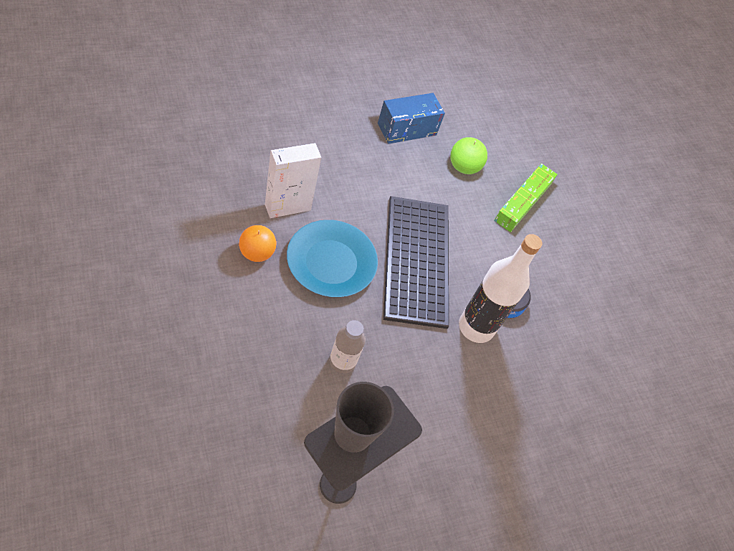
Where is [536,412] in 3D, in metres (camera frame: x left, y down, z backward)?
(-0.321, 0.260, -1.369)

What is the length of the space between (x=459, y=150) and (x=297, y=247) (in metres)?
0.43

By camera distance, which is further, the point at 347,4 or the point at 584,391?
the point at 347,4

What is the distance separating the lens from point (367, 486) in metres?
1.24

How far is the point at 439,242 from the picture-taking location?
59.73 inches

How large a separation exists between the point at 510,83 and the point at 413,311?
756mm

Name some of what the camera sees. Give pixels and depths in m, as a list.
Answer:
- box (292, 179): 1.404 m
- bottle (499, 293): 1.274 m

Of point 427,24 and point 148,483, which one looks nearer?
point 148,483

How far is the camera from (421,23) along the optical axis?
6.250ft

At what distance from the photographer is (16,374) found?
1.23 meters

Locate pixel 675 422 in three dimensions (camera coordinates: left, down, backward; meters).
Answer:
(-0.603, 0.288, -1.413)

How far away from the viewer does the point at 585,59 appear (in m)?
1.95

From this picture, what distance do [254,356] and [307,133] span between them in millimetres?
564

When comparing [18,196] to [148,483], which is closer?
[148,483]

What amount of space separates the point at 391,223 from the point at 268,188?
0.27 metres

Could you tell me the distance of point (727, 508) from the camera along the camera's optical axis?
4.389 feet

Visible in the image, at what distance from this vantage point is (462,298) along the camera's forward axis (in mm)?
1474

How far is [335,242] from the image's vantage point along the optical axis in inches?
58.39
